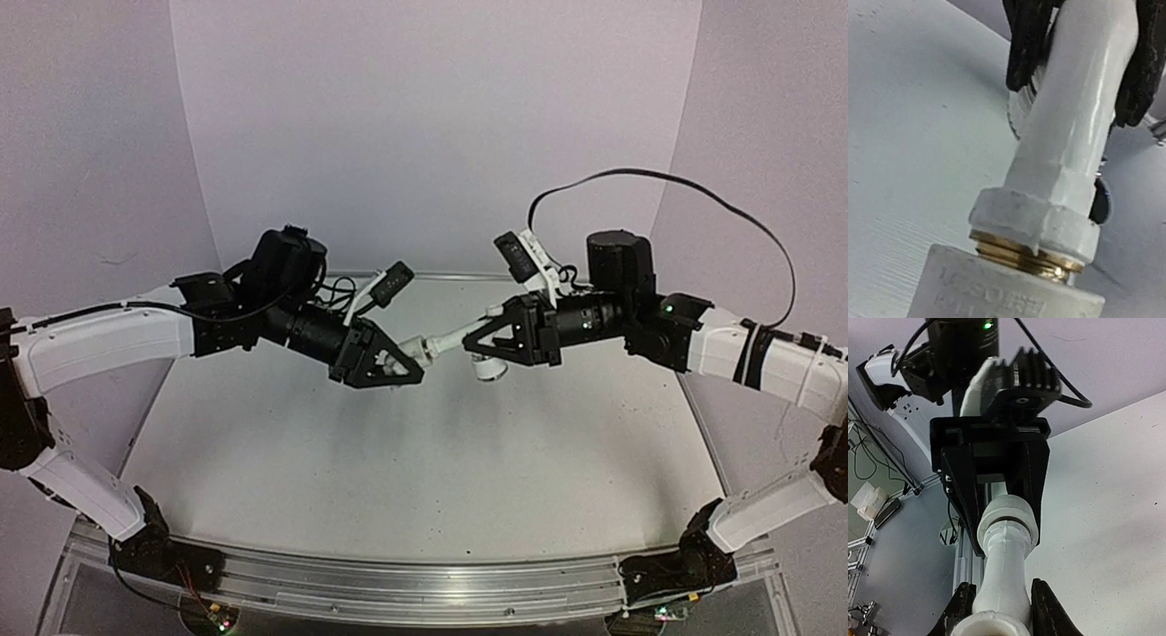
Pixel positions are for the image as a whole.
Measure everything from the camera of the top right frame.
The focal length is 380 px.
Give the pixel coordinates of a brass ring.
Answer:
(1024, 257)

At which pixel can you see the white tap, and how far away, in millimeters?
[1079, 101], 76 millimeters

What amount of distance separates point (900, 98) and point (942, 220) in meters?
0.162

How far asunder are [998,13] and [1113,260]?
17.90 inches

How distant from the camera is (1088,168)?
0.236 feet

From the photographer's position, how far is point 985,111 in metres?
0.529

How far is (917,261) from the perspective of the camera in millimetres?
366

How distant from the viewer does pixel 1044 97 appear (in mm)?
80

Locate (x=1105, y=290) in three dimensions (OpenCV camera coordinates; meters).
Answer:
(0.134, 0.178, 0.483)

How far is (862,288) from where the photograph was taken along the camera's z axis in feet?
1.047

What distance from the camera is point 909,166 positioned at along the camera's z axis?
415mm

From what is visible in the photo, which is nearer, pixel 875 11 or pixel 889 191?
pixel 889 191

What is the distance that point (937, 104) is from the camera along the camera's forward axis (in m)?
0.484

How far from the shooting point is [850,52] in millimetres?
440

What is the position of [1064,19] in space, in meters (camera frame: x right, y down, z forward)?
(0.014, -0.033, 0.086)

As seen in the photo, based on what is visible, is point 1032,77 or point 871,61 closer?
point 1032,77

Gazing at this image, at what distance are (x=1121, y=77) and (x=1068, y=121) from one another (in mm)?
22

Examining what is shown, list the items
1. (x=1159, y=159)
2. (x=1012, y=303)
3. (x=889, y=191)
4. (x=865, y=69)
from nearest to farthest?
1. (x=1012, y=303)
2. (x=889, y=191)
3. (x=865, y=69)
4. (x=1159, y=159)

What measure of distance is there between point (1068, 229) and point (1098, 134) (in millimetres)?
21
